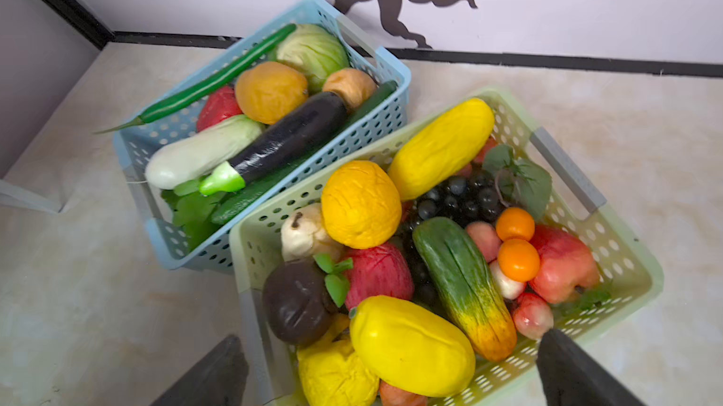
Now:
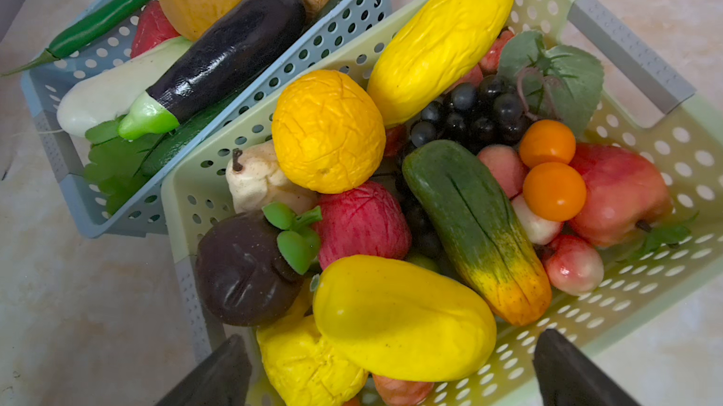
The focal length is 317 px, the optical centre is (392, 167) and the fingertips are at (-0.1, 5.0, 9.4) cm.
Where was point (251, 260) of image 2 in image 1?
[307, 294]
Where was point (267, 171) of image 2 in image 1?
[314, 229]
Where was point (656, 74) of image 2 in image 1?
[583, 187]
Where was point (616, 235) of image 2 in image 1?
[561, 295]
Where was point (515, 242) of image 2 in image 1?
[490, 295]
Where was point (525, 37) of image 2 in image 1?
[502, 147]
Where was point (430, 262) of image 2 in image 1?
[427, 306]
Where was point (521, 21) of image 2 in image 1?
[500, 133]
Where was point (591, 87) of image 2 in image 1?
[544, 188]
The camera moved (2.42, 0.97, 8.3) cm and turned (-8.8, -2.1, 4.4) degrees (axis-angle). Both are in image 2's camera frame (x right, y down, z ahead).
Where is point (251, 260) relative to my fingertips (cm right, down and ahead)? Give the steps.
Same point in image 1: (307, 294)
Lens distortion: small
With the camera's turn undone = (307, 294) rotated by (8.8, 2.1, -4.4) degrees = (331, 245)
Disparity in x = 331 - 251 = 80 px
Pixels from centre = 331 - 392 = -61 px
Depth = (focal length * move right - pixels from centre * move ahead) / disparity = (317 * 2.42 - (-61) * 8.3) / 80 = (767.14 - (-506.3)) / 80 = 1273.44 / 80 = 15.9 cm
Right of the camera: about -7.1 cm
Down from the camera: about 4.4 cm
Offset = (right, down, depth) - fingertips = (-7.1, 4.4, 15.9) - (-0.1, 5.0, 9.4) = (-7.0, -0.6, 6.5) cm
Between the fingers? no
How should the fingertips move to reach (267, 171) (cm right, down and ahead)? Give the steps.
Same point in image 1: (314, 229)
Lens distortion: small
With the camera's turn undone = (314, 229) rotated by (8.8, 2.1, -4.4) degrees = (331, 184)
Disparity in x = 331 - 267 = 64 px
Pixels from centre = 331 - 392 = -61 px
Depth = (focal length * move right - pixels from centre * move ahead) / disparity = (317 * 2.42 - (-61) * 8.3) / 64 = (767.14 - (-506.3)) / 64 = 1273.44 / 64 = 19.9 cm
Right of the camera = (x - centre x) * depth / focal length = (267 - 392) * 19.9 / 317 = -7.8 cm
Down from the camera = (y - centre y) * depth / focal length = (171 - 167) * 19.9 / 317 = 0.3 cm
Offset = (right, down, depth) - fingertips = (-7.8, 0.3, 19.9) - (-0.1, 5.0, 9.4) = (-7.7, -4.7, 10.5) cm
Between the fingers? no
